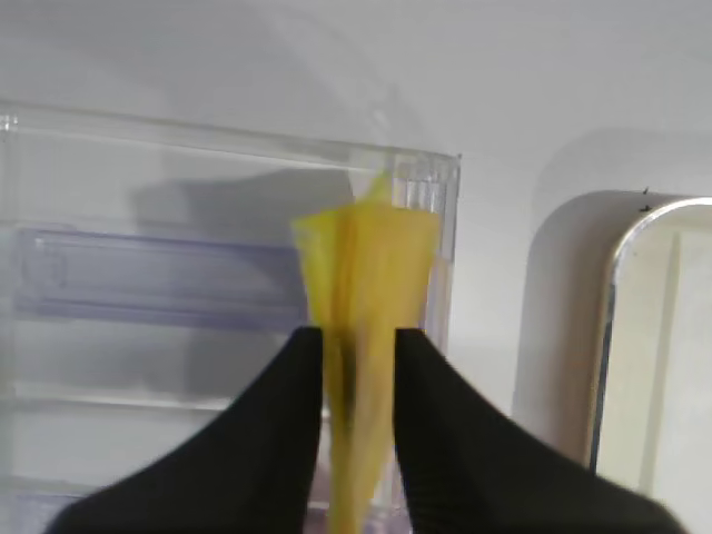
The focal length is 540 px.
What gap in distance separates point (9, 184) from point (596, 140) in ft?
0.737

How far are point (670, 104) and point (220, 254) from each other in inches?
6.99

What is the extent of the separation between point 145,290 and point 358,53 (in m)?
0.123

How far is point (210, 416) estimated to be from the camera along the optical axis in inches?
8.68

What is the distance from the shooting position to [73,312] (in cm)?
21.8

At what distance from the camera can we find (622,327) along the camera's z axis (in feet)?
0.686

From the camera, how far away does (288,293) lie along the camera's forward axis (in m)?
0.214

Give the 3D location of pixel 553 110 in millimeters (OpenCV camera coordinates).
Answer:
(73, -48, 203)

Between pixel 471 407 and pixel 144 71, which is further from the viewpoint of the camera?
pixel 144 71

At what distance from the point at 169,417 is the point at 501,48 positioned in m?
0.193

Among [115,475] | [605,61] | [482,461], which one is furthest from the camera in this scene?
[115,475]

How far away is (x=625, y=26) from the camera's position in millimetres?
200

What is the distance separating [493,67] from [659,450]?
16.0cm

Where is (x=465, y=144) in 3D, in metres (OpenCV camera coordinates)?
(0.041, -0.037, 0.206)

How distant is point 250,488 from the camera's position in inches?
2.38

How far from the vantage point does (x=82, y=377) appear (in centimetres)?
22.1

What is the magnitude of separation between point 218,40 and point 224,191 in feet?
0.184

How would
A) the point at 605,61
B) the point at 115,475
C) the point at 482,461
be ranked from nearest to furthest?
the point at 482,461
the point at 605,61
the point at 115,475

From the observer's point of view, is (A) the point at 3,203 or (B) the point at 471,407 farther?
(A) the point at 3,203

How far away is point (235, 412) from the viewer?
0.269 feet

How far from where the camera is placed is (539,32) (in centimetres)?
20.1

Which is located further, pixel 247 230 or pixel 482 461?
pixel 247 230

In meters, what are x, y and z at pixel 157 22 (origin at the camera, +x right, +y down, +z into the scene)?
(-0.075, -0.081, 0.205)
